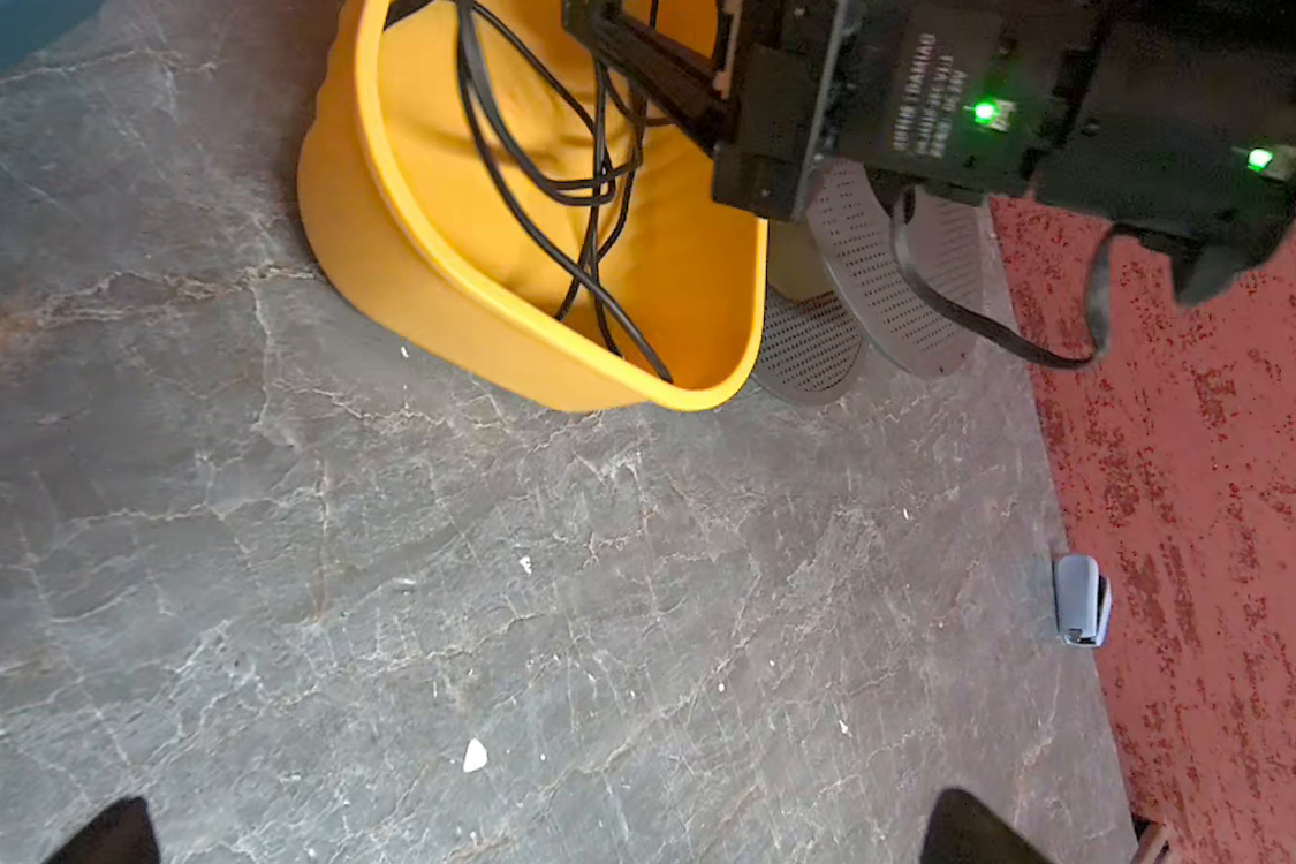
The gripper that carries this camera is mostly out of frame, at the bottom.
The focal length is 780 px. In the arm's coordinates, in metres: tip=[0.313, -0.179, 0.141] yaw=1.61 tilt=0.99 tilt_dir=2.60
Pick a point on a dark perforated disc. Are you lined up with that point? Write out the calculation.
Dark perforated disc: at (812, 335)
Where the gripper would land if lowered vertically: (180, 756)
Offset right in the image ≈ 0.309 m
Offset up in the image ≈ 0.180 m
Image right, in the arm's axes = (cos(yaw), sin(yaw)) = (cos(1.61), sin(1.61)) = (-0.039, 0.999)
Image up, in the arm's axes = (-sin(yaw), cos(yaw)) = (-0.999, -0.039)
Move = offset right × image right + offset up × image up = 0.309 × (-0.039, 0.999) + 0.180 × (-0.999, -0.039) = (-0.192, 0.302) m
Target = tip + move = (0.313, -0.179) + (-0.192, 0.302) = (0.121, 0.123) m
Length of the move = √((-0.192)² + 0.302²) = 0.358 m
Lined up (within 0.02 m)? 0.358 ≥ 0.02, so no
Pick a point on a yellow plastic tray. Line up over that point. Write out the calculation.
Yellow plastic tray: at (421, 244)
Where the gripper would land if lowered vertically: (180, 756)
Offset right in the image ≈ 0.020 m
Offset up in the image ≈ 0.108 m
Image right, in the arm's axes = (cos(yaw), sin(yaw)) = (cos(1.61), sin(1.61)) = (-0.039, 0.999)
Image up, in the arm's axes = (-sin(yaw), cos(yaw)) = (-0.999, -0.039)
Move = offset right × image right + offset up × image up = 0.020 × (-0.039, 0.999) + 0.108 × (-0.999, -0.039) = (-0.109, 0.016) m
Target = tip + move = (0.313, -0.179) + (-0.109, 0.016) = (0.204, -0.163) m
Length of the move = √((-0.109)² + 0.016²) = 0.110 m
Lined up before the move (within 0.02 m)? 0.110 ≥ 0.02, so no
